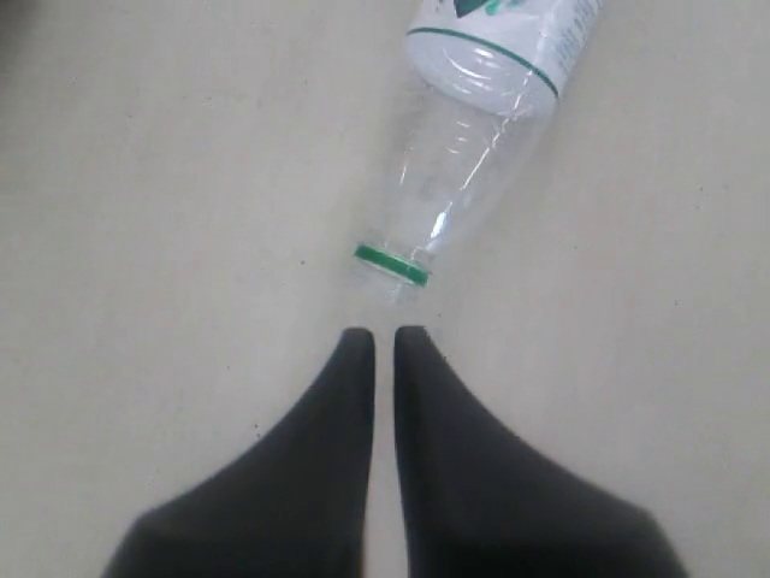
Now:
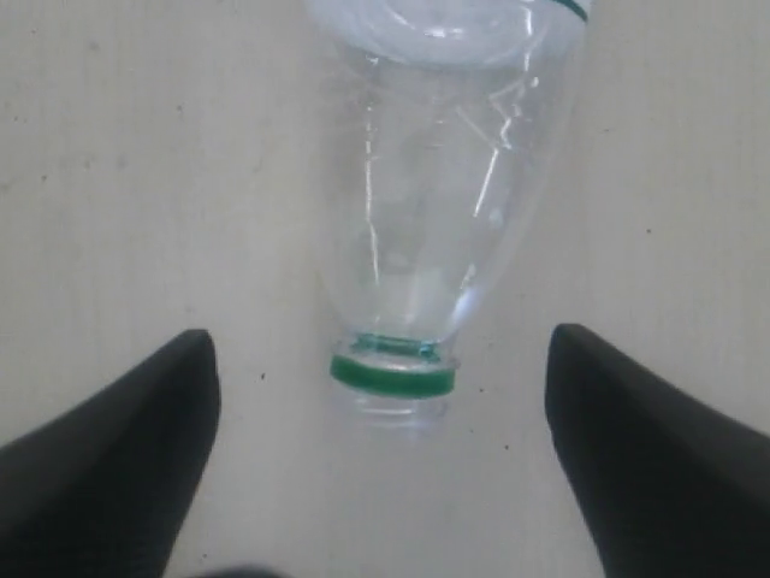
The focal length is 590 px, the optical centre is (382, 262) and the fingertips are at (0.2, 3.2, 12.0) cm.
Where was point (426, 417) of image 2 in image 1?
[404, 293]
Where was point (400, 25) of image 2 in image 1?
[453, 71]
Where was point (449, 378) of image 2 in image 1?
[423, 277]
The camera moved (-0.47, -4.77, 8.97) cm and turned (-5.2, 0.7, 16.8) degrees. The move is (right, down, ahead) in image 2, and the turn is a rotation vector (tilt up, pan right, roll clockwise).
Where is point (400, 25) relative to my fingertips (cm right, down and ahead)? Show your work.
Same point in image 1: (453, 71)
Lens distortion: small
Without the rotation = (453, 71) rotated by (5.2, -0.7, -16.8) degrees = (380, -1)
Shift in y = -1 - 25 = -26 px
Pixels from centre = -1 - 262 = -263 px
Depth = (focal length · move down - pixels from centre · move ahead) / shift = (590 · (-4.77) - (-263) · 8.97) / (-26) = (-2814.3 - (-2359.11)) / (-26) = -455.19 / (-26) = 17.5 cm
Right of the camera = (x - centre x) · depth / focal length = (400 - 382) · 17.5 / 590 = 0.5 cm
Down from the camera = (y - centre y) · depth / focal length = (25 - 262) · 17.5 / 590 = -7.0 cm
From the fingertips = (right, down, depth) - fingertips = (0.5, -7.0, 17.5) - (0.2, 3.2, 12.0) = (0.3, -10.2, 5.5) cm
Would closing now pinch that exact spot? no
